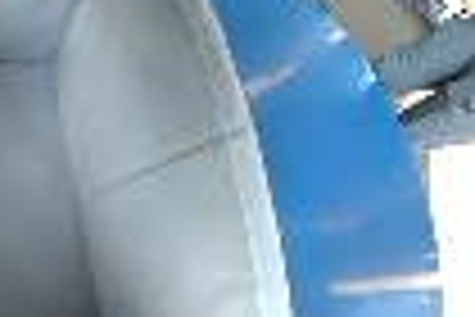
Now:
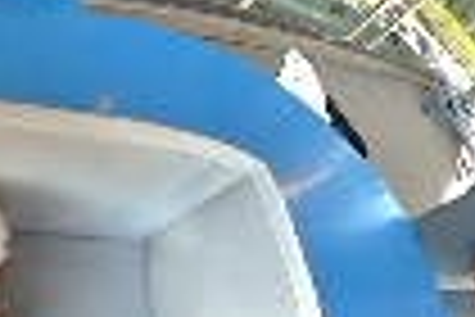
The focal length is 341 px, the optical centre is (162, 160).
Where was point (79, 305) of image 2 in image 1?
out of view
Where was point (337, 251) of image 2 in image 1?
[291, 90]
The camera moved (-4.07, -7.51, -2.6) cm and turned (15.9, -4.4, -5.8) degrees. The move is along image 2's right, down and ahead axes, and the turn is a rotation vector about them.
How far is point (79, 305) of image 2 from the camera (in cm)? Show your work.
In image 1: out of view, so can't triangulate
Depth by eye ≈ 23.6 cm
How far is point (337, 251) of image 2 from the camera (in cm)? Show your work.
In image 1: (291, 90)
Lens distortion: too large to triangulate
Depth by eye ≈ 40.1 cm
